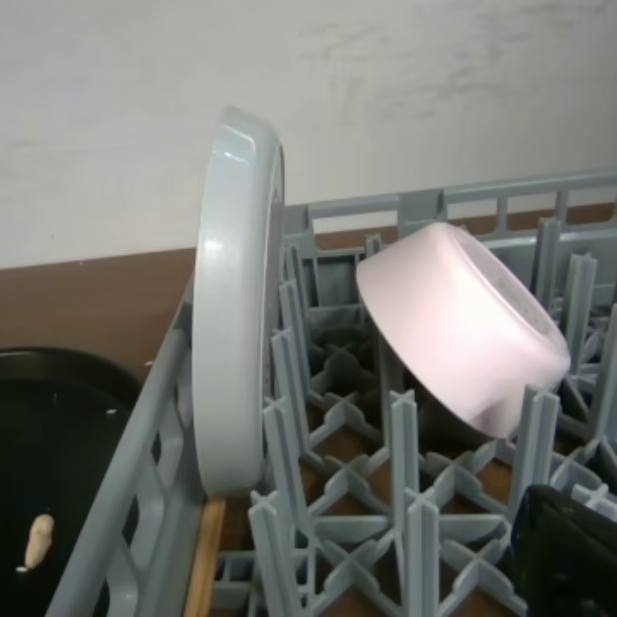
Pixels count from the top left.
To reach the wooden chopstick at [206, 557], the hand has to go left.
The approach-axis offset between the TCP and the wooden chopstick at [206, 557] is 11.0 centimeters.
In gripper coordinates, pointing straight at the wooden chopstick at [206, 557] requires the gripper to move down.
